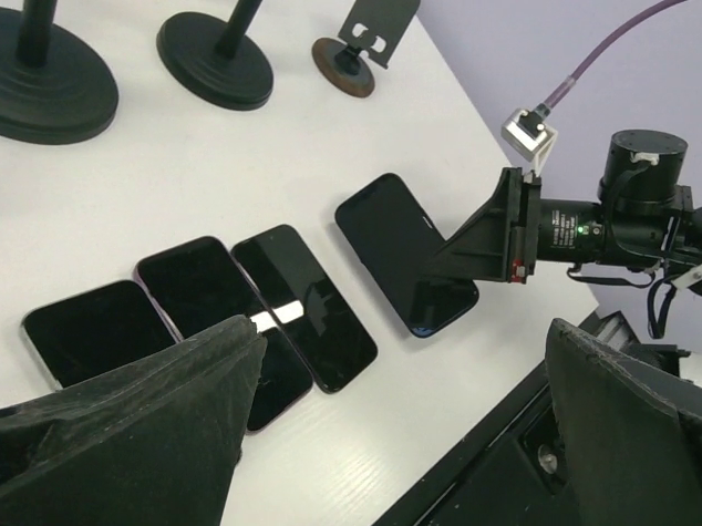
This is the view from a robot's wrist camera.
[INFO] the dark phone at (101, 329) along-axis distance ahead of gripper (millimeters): 76
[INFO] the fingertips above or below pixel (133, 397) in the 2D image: above
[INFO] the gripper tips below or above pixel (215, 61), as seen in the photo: below
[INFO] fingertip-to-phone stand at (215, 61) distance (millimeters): 426
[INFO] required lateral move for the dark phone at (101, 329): left
